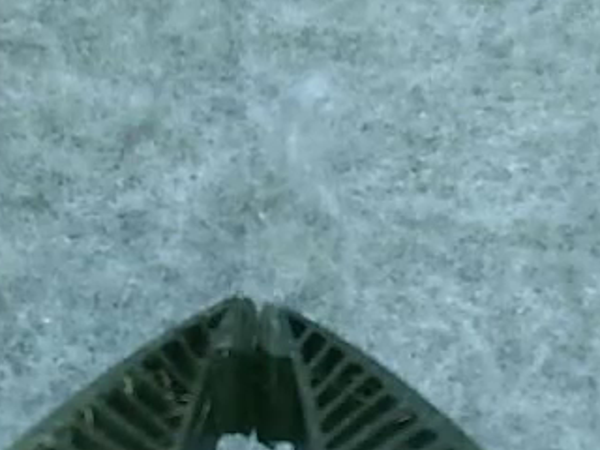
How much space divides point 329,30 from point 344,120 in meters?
0.018

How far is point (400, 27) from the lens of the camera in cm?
15.8

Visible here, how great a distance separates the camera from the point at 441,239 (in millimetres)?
150

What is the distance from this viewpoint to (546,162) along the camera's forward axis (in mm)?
153

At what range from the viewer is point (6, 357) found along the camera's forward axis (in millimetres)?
149

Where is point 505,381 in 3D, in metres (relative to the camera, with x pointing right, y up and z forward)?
(0.035, -0.026, 0.146)

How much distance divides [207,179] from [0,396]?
5.1cm

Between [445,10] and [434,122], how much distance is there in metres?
0.023

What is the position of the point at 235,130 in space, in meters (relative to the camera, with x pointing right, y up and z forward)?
(-0.012, 0.018, 0.155)

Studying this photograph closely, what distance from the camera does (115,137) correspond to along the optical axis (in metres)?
0.156

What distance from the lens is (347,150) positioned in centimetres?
15.4

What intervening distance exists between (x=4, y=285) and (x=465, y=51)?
9.4cm

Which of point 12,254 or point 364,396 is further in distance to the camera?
point 12,254

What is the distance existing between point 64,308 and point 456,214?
0.071 m

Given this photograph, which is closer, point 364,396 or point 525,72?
point 364,396

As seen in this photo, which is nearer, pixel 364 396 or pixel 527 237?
pixel 364 396

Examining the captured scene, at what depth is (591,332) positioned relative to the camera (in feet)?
0.482

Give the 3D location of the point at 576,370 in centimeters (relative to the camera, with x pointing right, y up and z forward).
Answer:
(4.7, -2.5, 14.6)

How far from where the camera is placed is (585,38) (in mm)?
157

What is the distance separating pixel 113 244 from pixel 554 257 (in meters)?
0.078

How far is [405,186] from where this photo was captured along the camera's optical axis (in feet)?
0.500
